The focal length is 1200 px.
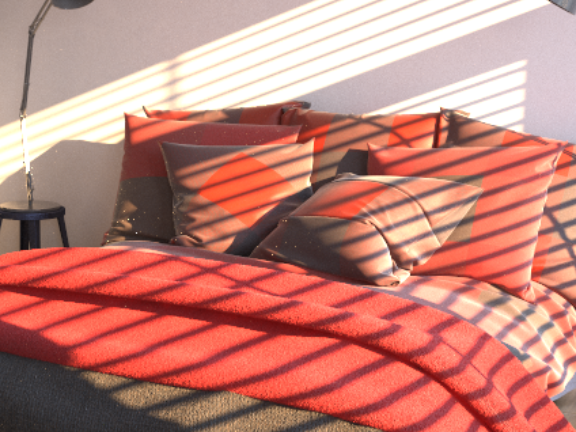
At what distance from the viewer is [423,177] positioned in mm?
4424

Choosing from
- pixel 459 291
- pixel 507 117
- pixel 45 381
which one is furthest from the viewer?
pixel 507 117

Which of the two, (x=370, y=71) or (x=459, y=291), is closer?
(x=459, y=291)

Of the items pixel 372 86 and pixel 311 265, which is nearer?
pixel 311 265

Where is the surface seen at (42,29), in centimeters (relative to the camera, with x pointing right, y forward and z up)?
(-117, 567, 90)

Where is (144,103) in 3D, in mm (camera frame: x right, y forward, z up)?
(-663, 5518, 518)

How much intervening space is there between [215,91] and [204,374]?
2.53m

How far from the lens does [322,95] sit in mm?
5179

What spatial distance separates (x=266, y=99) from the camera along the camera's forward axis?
5280 mm

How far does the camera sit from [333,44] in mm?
5125

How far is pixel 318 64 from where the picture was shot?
5.16 metres

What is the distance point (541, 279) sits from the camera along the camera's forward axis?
436 centimetres

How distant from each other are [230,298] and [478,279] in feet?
3.99

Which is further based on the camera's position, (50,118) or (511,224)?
(50,118)

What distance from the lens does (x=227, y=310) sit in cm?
324

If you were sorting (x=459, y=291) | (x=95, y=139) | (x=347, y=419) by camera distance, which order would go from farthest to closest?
(x=95, y=139) > (x=459, y=291) > (x=347, y=419)

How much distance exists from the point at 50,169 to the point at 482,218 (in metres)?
2.40

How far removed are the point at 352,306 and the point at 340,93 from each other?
1894 mm

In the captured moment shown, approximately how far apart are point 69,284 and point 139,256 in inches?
15.1

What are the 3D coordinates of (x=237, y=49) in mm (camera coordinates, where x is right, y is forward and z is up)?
(-226, 5299, 736)

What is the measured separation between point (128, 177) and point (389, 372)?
2073mm

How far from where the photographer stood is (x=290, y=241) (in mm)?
4190

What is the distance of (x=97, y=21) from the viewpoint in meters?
5.55
